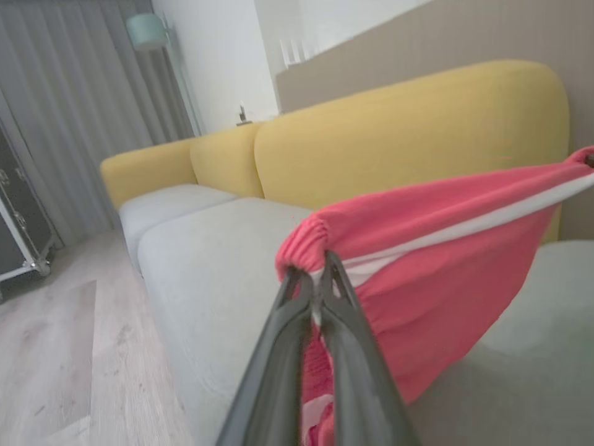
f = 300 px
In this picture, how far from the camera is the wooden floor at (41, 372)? Approx. 42.0 inches
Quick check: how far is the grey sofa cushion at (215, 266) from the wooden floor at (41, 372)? Approx. 36.0 inches
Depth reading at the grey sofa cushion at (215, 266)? Approx. 28.2 inches
